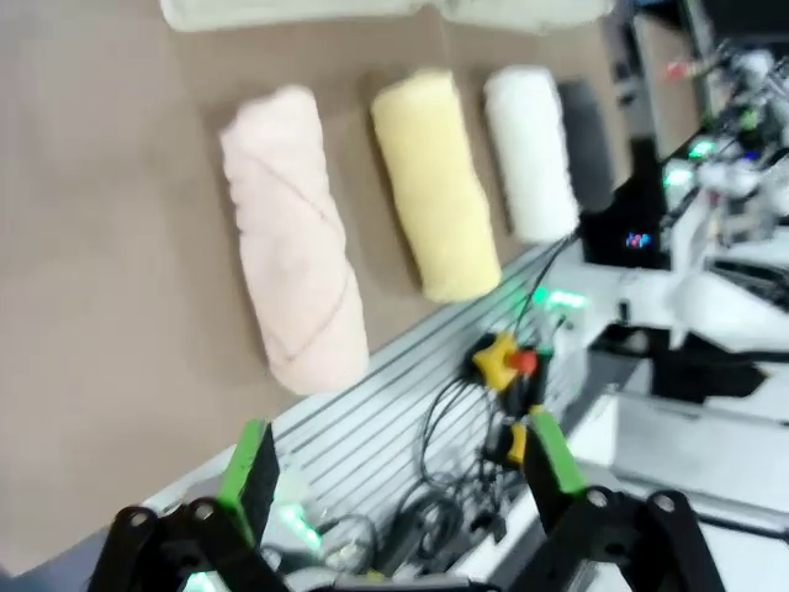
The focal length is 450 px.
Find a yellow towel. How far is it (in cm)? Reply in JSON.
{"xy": [417, 114], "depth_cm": 35.7}
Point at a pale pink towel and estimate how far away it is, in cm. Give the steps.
Position in the image: (300, 276)
Endpoints: (241, 254), (343, 231)
Apparent size = √((343 − 241)² + (254 − 231)²) = 105 px
Real size ≈ 7.4 cm
Distance = focal length × real size / apparent size = 450 × 7.4 / 105 = 31.7 cm
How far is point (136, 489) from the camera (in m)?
0.276
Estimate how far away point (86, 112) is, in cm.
23.1
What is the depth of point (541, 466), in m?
0.119
